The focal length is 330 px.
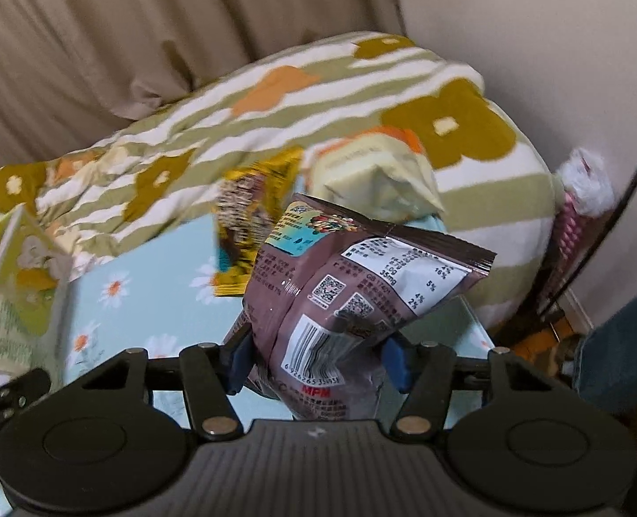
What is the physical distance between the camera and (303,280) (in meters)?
0.118

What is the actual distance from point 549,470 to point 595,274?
2.932 ft

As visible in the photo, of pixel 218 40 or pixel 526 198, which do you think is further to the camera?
pixel 218 40

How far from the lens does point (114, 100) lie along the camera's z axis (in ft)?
3.272

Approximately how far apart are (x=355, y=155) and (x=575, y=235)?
26.76 inches

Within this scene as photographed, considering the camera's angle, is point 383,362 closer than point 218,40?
Yes

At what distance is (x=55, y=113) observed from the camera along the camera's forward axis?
1.022m

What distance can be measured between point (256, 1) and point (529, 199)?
3.903ft

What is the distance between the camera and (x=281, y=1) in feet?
3.215

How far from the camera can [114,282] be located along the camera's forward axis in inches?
12.54

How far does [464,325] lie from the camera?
0.511 ft

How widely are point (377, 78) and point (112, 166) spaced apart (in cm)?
85.6

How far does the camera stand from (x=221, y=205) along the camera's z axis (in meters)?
0.242

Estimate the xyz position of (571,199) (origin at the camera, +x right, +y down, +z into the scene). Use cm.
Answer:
(53.0, -12.2, 53.3)

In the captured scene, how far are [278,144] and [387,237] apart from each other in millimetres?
641

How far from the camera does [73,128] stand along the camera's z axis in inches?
44.22

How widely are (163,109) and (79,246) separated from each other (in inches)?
25.71

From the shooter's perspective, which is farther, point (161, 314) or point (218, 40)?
point (218, 40)

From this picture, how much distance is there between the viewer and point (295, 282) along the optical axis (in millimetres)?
119

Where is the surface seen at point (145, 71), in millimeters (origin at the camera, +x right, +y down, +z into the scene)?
(-681, -738, 1013)

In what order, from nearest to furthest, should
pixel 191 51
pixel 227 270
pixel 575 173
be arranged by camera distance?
pixel 227 270
pixel 575 173
pixel 191 51

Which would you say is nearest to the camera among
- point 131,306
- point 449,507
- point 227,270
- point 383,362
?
point 449,507

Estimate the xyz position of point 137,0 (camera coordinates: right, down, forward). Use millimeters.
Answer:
(-653, -934, 772)
